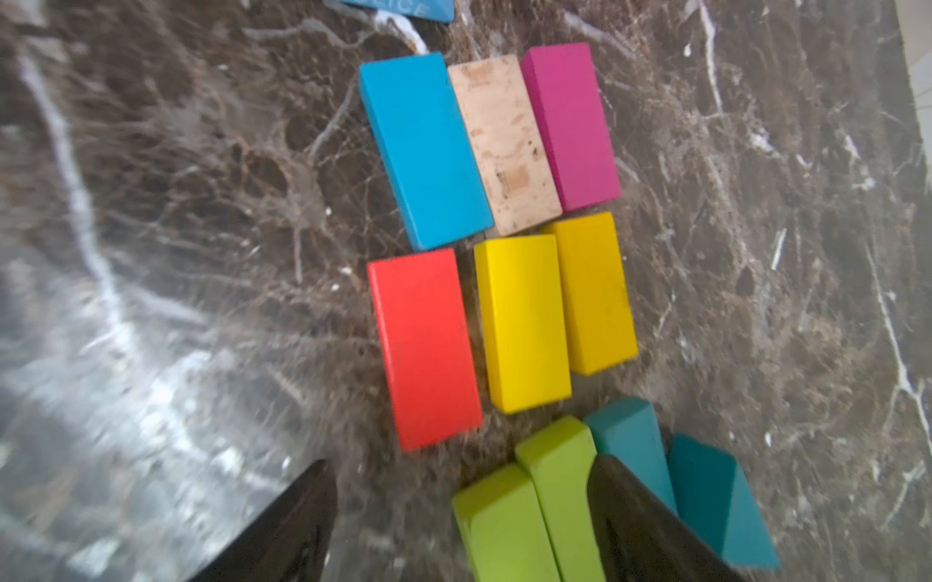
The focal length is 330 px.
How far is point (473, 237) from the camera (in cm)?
13.4
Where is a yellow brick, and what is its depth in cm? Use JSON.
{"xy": [521, 323], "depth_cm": 12.3}
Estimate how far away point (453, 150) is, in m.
0.12
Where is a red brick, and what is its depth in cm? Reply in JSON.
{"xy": [423, 348], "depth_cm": 11.1}
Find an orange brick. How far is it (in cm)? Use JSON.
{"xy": [594, 291], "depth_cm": 13.5}
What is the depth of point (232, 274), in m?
0.11
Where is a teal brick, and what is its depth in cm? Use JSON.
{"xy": [624, 438], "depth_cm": 13.7}
